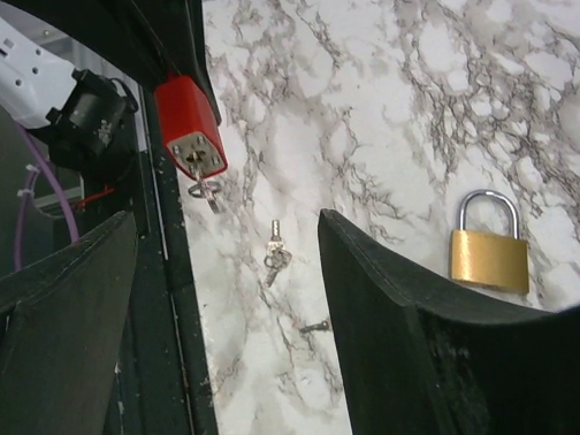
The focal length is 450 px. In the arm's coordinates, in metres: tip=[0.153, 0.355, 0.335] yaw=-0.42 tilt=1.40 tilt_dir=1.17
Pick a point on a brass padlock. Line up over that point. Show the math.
Brass padlock: at (490, 261)
Spot straight below the gripper: (288, 353)
Offset right in the image ≈ 0.196 m
Offset up in the image ≈ 0.070 m
Image right, in the arm's axes = (cos(yaw), sin(yaw)) = (cos(-0.42), sin(-0.42)) = (0.913, -0.408)
Image up, in the arm's axes = (-sin(yaw), cos(yaw)) = (0.408, 0.913)
Move = offset right × image right + offset up × image up = 0.196 × (0.913, -0.408) + 0.070 × (0.408, 0.913) = (0.208, -0.016) m
Target = tip + move = (0.153, 0.355) + (0.208, -0.016) = (0.361, 0.339) m
Distance to move = √(0.208² + (-0.016)²) = 0.209 m
Lined up to begin with (within 0.02 m)? 0.209 ≥ 0.02, so no
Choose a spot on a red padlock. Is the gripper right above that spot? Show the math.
Red padlock: at (191, 138)
Spot straight below the gripper: (288, 353)
Offset right in the image ≈ -0.014 m
Offset up in the image ≈ 0.037 m
Image right, in the arm's axes = (cos(yaw), sin(yaw)) = (cos(-0.42), sin(-0.42)) = (0.913, -0.408)
Image up, in the arm's axes = (-sin(yaw), cos(yaw)) = (0.408, 0.913)
Move = offset right × image right + offset up × image up = -0.014 × (0.913, -0.408) + 0.037 × (0.408, 0.913) = (0.002, 0.039) m
Target = tip + move = (0.153, 0.355) + (0.002, 0.039) = (0.155, 0.394) m
Distance to move = √(0.002² + 0.039²) = 0.039 m
Lined up (within 0.02 m)? 0.039 ≥ 0.02, so no
